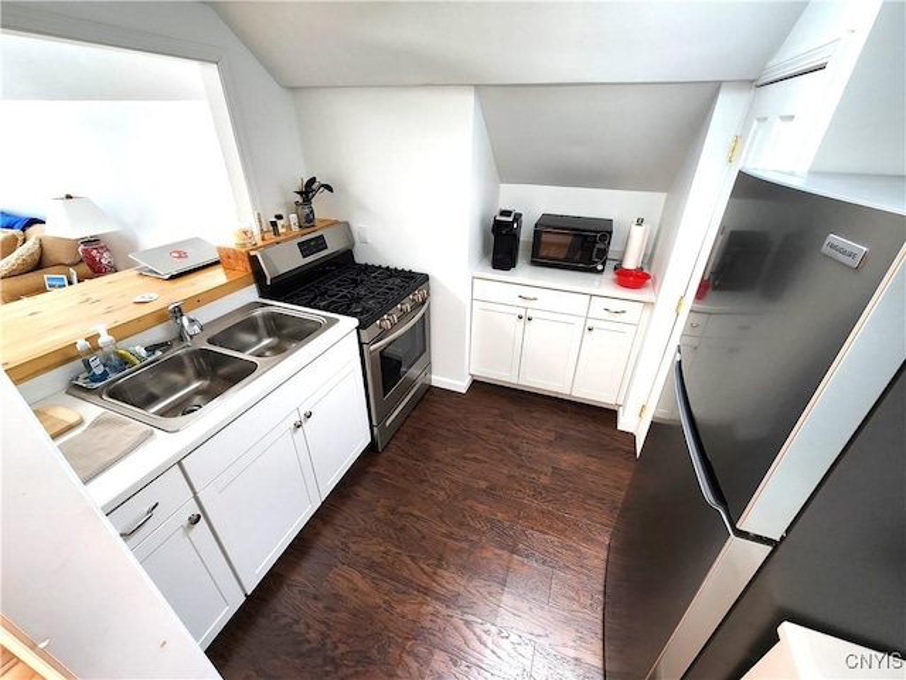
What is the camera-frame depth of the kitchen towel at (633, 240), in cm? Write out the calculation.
Opposite edges: (641, 217), (630, 269)
Real size across the view ≈ 32.2 cm
Size in pixels = √((641 - 630)² + (269 - 217)²) = 53 px
Focal length ≈ 360 px
Distance from the camera = focal length · real size / size in pixels = 360 · 32.2 / 53 = 218.7 cm
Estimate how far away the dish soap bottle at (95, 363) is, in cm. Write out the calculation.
Opposite edges: (77, 340), (103, 382)
Real size across the view ≈ 17.1 cm
Size in pixels = √((103 - 77)² + (382 - 340)²) = 49 px
Distance from the camera = focal length · real size / size in pixels = 360 · 17.1 / 49 = 125.6 cm
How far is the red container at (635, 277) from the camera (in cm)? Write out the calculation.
Opposite edges: (614, 278), (651, 279)
Real size across the view ≈ 21.6 cm
Size in pixels = √((651 - 614)² + (279 - 278)²) = 37 px
Distance from the camera = focal length · real size / size in pixels = 360 · 21.6 / 37 = 210.2 cm
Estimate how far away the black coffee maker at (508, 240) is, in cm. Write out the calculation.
Opposite edges: (508, 209), (501, 270)
Real size across the view ≈ 38.9 cm
Size in pixels = √((508 - 501)² + (270 - 209)²) = 61 px
Distance from the camera = focal length · real size / size in pixels = 360 · 38.9 / 61 = 229.6 cm
